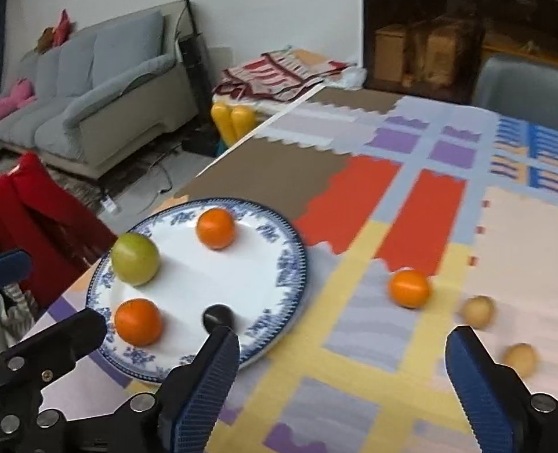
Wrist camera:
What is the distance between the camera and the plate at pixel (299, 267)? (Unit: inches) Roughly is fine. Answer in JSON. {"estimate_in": 12}
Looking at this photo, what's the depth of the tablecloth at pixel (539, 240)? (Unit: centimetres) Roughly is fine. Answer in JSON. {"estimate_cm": 30}
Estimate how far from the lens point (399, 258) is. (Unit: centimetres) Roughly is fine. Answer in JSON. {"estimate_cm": 31}
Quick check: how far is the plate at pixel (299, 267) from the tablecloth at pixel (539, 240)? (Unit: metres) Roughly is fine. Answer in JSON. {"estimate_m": 0.25}
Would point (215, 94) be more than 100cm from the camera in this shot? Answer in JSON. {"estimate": true}
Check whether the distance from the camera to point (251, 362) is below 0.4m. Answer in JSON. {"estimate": true}
